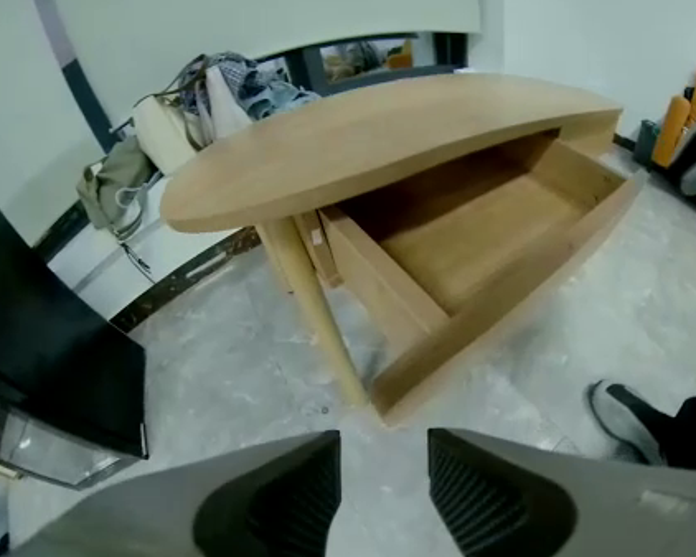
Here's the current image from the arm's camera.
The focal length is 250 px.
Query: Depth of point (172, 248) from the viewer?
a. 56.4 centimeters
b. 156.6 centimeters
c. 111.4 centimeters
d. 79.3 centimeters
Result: d.
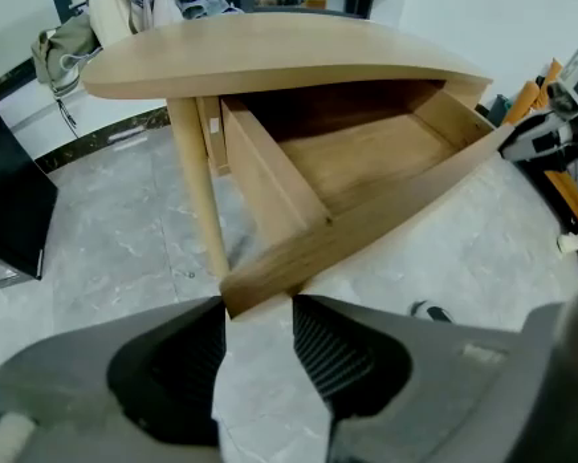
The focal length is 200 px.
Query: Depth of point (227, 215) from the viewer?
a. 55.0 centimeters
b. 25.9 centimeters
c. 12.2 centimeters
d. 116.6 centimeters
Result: a.
